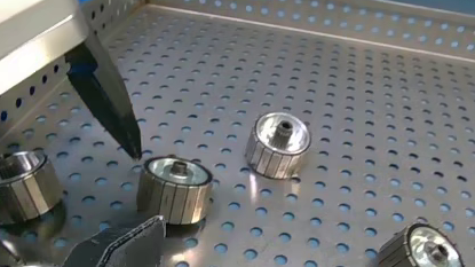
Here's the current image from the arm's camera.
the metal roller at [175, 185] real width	1.4 inches
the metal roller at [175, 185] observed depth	8.4 inches
